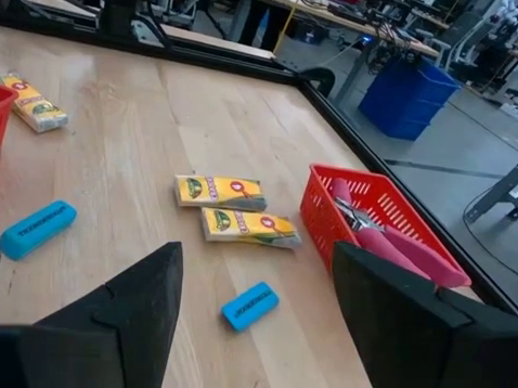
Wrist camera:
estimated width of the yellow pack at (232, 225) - 0.029 metres
